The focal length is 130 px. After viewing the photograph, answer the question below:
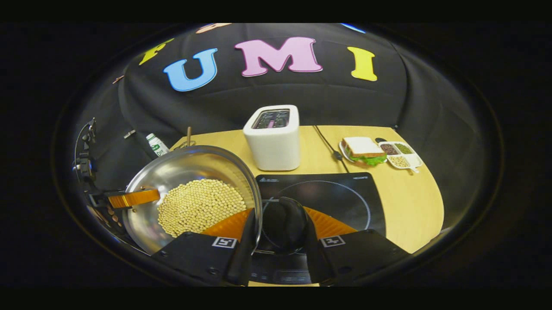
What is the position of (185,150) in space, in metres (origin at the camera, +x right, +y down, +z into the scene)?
(-0.167, -0.032, 0.193)

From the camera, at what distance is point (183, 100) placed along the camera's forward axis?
1.783ft

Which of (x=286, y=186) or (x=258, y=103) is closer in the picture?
(x=286, y=186)

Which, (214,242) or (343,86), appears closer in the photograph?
(214,242)

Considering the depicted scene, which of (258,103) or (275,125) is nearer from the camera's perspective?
(275,125)

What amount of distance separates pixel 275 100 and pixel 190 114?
0.55 metres

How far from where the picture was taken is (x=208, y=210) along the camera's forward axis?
0.17 metres

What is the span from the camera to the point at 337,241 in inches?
2.40

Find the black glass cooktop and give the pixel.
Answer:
[345,203]

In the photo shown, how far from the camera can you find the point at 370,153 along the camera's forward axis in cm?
29.0

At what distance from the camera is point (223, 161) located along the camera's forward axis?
189mm

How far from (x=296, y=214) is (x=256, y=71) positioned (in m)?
0.64

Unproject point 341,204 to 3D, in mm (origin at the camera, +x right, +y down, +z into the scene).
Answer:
(124, 84, 215)

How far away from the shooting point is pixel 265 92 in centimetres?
53.6

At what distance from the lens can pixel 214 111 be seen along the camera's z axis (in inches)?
24.78

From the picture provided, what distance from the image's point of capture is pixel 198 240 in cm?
5.9

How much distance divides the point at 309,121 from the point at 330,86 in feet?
0.83

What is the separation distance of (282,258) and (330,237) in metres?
0.14
